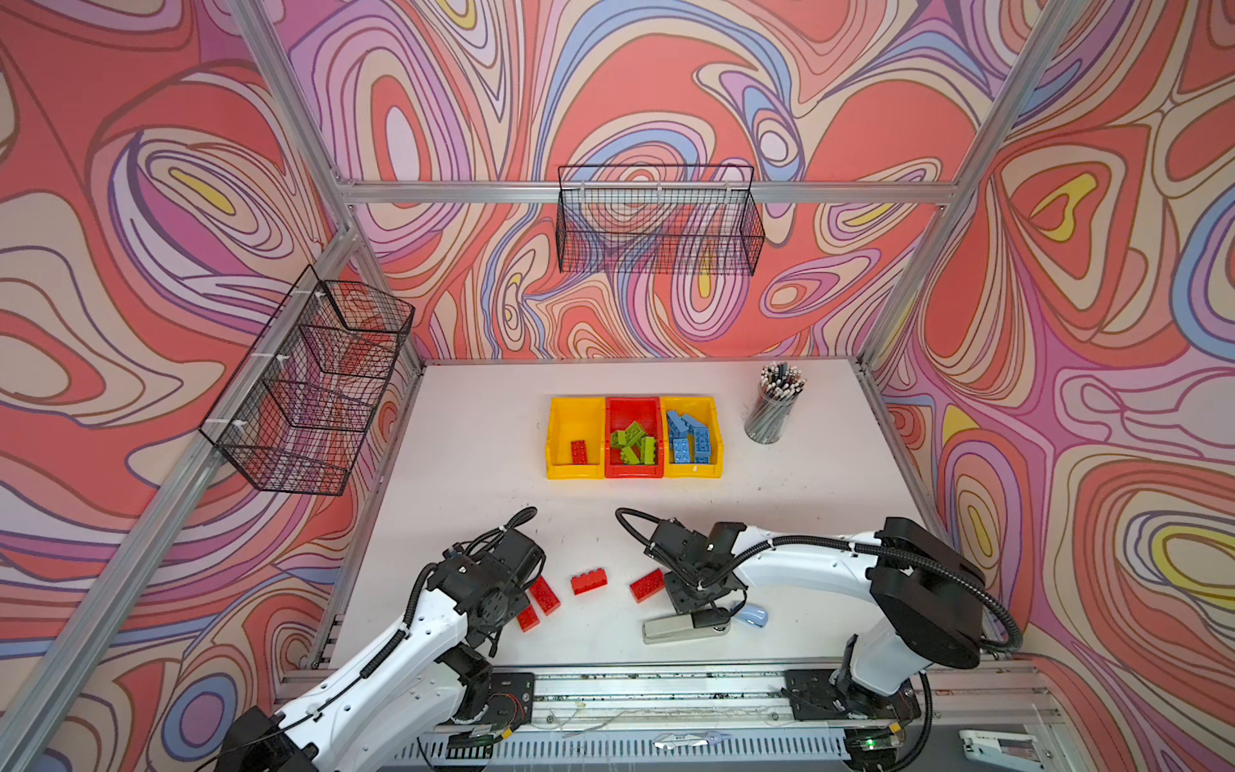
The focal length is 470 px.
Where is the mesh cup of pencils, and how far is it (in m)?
(781, 382), 0.953 m
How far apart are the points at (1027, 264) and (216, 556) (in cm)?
132.3
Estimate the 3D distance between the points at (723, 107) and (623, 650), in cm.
97.0
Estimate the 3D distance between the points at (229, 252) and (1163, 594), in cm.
132.2
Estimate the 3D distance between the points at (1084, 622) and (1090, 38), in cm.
85.6
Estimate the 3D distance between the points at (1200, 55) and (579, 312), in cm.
102.3
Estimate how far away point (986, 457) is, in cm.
87.0
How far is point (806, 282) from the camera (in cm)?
112.7
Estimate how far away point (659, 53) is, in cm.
78.9
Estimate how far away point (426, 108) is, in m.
0.839
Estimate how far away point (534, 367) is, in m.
1.277
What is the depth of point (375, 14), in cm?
74.0
